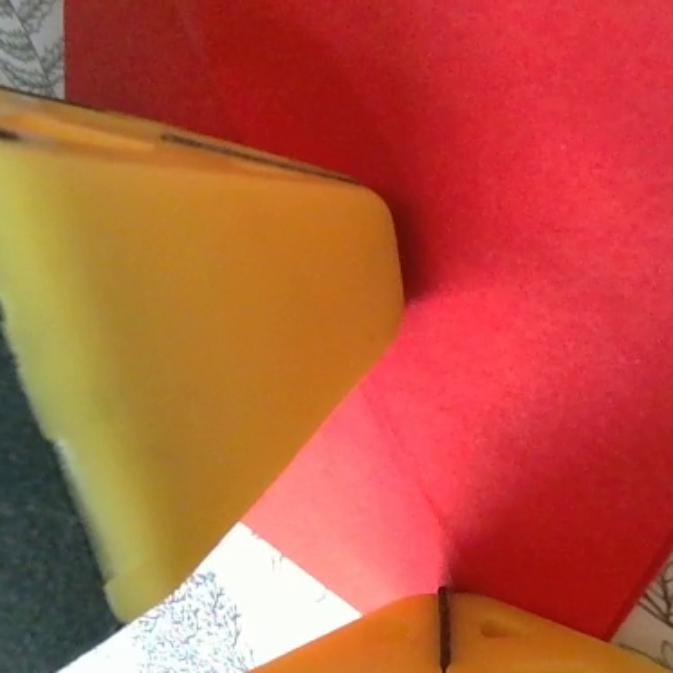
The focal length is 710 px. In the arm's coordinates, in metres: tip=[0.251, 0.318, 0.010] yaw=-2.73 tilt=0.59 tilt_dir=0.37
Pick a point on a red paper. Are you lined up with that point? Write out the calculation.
Red paper: pixel (641, 147)
Spot straight below the gripper: (450, 620)
Gap right in the picture ≈ 0.020 m
Gap up in the picture ≈ 0.062 m
Picture right, in the arm's axes = (cos(yaw), sin(yaw)) = (cos(-2.73), sin(-2.73)) = (-0.916, -0.400)
Picture up, in the arm's axes = (-sin(yaw), cos(yaw)) = (0.400, -0.916)
Move = gap right × picture right + gap up × picture up = 0.020 × (-0.916, -0.400) + 0.062 × (0.400, -0.916) = (0.006, -0.065) m
New position = tip + move = (0.251, 0.318) + (0.006, -0.065) = (0.257, 0.253) m
Distance to move = √(0.006² + (-0.065)²) = 0.065 m
Lined up (within 0.02 m)? 0.065 ≥ 0.02, so no
